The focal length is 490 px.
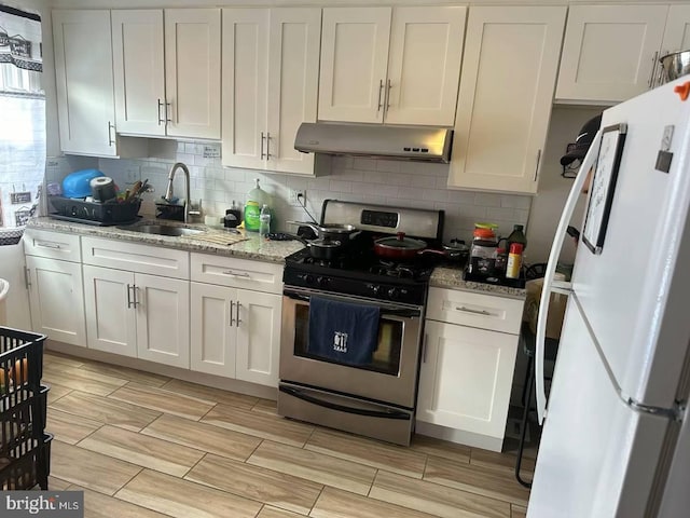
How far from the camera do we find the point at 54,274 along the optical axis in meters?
3.25

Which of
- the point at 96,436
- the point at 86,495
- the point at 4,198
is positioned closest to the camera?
the point at 86,495

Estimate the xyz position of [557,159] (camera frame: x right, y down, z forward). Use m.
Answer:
(1.20, -0.56, 2.79)

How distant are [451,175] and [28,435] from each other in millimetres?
2296

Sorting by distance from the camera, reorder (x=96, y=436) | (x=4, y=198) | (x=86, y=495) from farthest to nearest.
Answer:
(x=4, y=198) > (x=96, y=436) > (x=86, y=495)

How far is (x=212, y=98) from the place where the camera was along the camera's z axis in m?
3.04

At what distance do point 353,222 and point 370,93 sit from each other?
2.62 feet

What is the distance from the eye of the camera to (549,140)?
2.78 meters

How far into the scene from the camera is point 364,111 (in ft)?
9.00

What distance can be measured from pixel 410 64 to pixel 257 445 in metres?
2.17

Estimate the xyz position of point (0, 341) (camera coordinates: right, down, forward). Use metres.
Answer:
(-1.59, 0.38, 2.29)

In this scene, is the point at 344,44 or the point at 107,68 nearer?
the point at 344,44

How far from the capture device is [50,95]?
11.0 feet

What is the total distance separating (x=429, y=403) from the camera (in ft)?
8.70

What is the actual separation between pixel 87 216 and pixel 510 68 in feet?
8.93

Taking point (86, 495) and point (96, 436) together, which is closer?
point (86, 495)

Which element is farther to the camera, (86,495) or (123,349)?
(123,349)

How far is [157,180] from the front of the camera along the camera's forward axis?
363cm

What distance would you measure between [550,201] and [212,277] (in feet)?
6.59

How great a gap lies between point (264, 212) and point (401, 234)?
0.97 meters

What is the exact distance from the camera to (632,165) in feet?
3.44

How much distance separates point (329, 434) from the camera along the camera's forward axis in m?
2.74

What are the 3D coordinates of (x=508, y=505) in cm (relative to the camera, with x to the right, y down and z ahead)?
(76, 114, 229)
